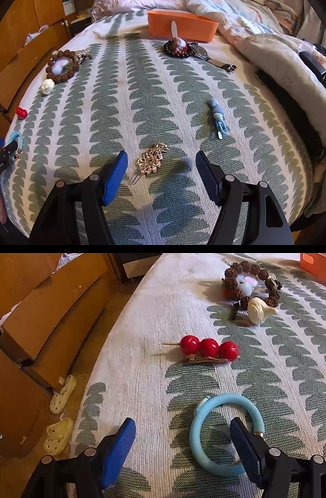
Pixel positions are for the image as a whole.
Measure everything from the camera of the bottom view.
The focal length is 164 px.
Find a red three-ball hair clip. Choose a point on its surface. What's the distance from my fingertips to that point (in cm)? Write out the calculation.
Where the fingertips would meet: pixel (179, 420), depth ≈ 13.1 cm
Red three-ball hair clip: pixel (209, 349), depth ≈ 14.1 cm
Forward = object depth - fingertip depth = 14.1 - 13.1 = 1.0 cm
Right of the fingertips ≈ 2.6 cm
Down from the fingertips ≈ -5.9 cm
Distance = √(forward² + right² + down²) = √(1.0² + 2.6² + (-5.9)²) = 6.5 cm
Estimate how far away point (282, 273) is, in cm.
27.0
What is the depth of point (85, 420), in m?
0.16
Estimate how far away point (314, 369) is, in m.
0.13
